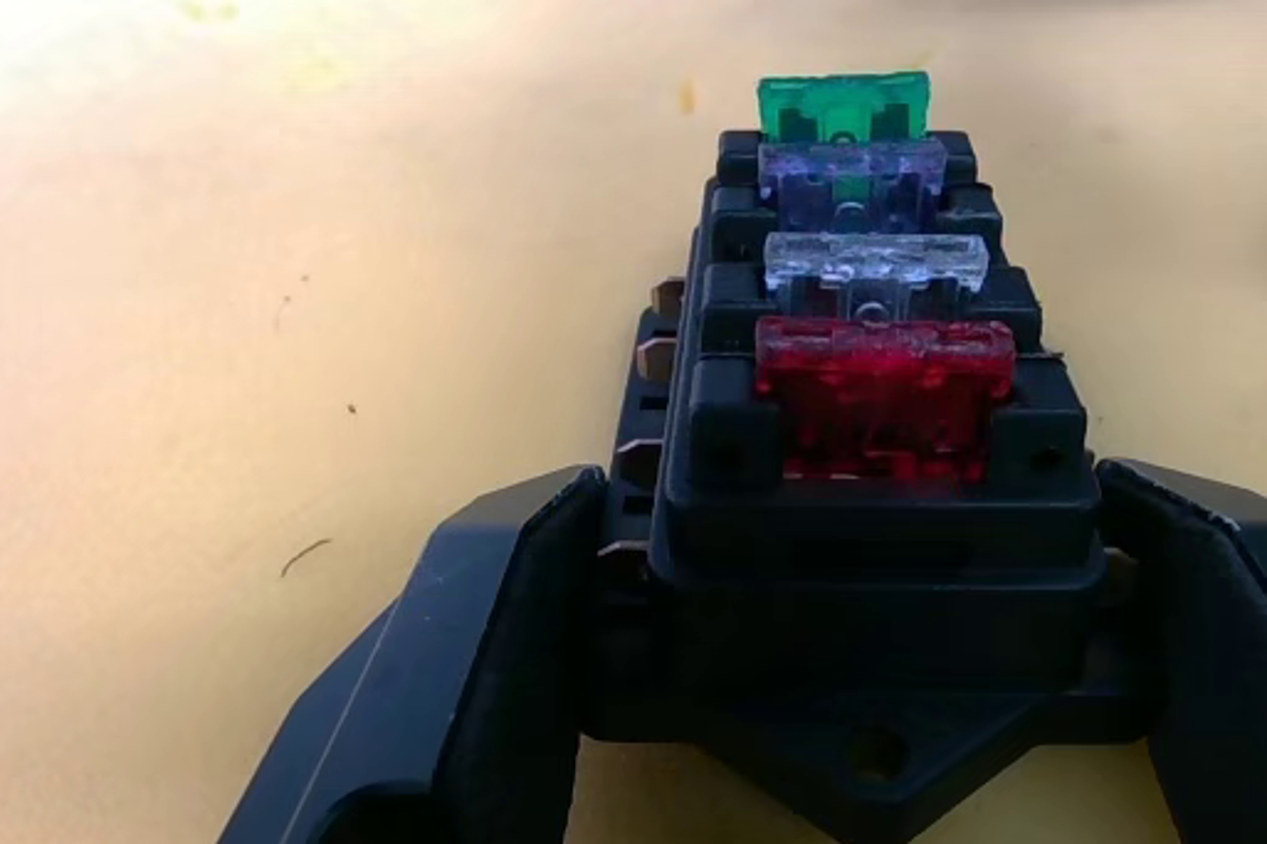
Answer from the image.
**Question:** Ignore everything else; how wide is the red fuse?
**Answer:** 0.5 inches

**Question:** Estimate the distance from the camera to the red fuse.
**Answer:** 3.0 inches

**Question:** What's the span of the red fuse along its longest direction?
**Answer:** 0.7 inches

